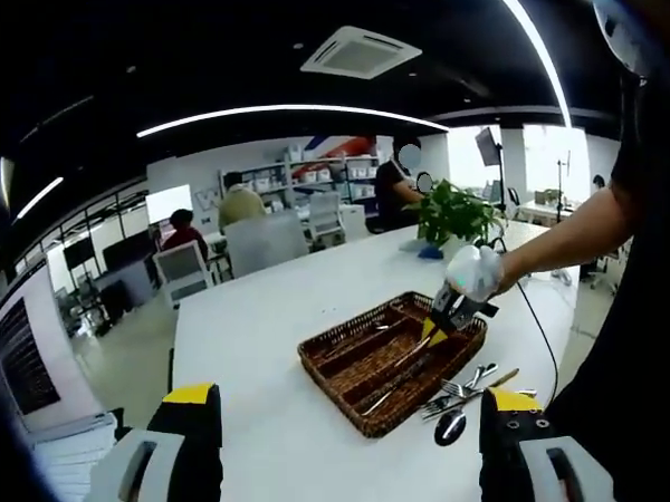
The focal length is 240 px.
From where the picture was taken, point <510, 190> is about 2.73 metres away.
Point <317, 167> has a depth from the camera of 4.99 metres.
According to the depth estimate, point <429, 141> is 5.49 metres from the camera.
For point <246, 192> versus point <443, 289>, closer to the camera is point <443, 289>.
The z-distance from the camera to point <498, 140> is 4.08 metres.
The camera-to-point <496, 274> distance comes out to 0.26 metres.
